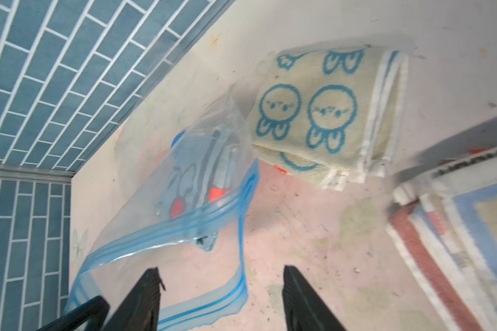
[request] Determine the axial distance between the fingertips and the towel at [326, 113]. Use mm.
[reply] 175 millimeters
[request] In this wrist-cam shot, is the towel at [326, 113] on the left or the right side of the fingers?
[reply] right
